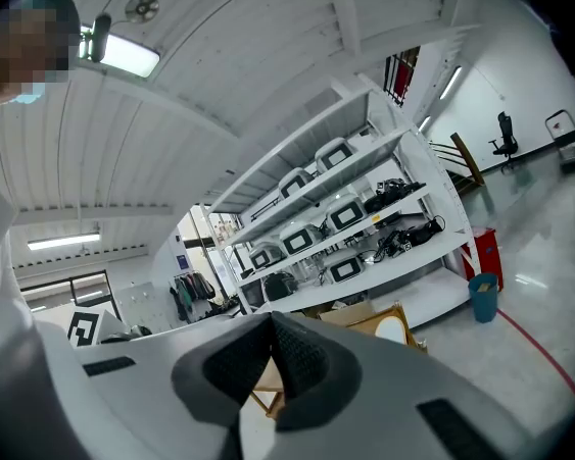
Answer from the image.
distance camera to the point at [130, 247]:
281 cm
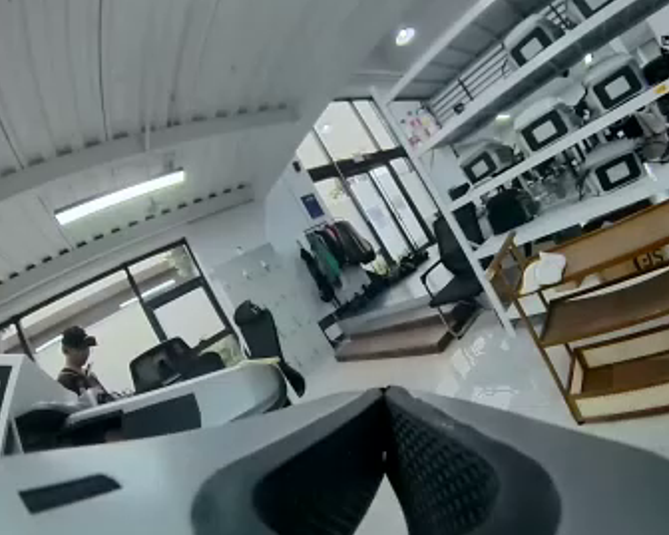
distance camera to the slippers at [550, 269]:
80 cm
